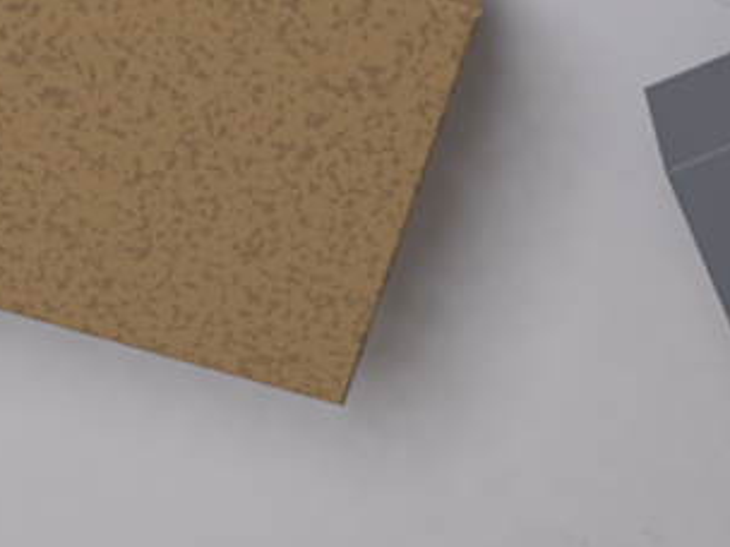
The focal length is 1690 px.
(1) How far is the box at <114, 80> to the spot at <212, 135>?
Solution: 14 mm
(2) Between the box at <114, 80> and the spot at <459, 430>, how much farther out is the latter?
Solution: 57 mm
(3) Which one is closer up, the spot at <212, 135> or the spot at <222, 495>?
Solution: The spot at <212, 135>
(4) Less than 110 mm between the lens and the spot at <80, 433>?
Solution: No
(5) Distance of the spot at <250, 413> from camera < 130 mm?
Solution: No
(6) distance from the spot at <459, 430> to the spot at <250, 413>?
Solution: 34 mm
(7) What is the depth value of the spot at <102, 409>?
Solution: 280 mm
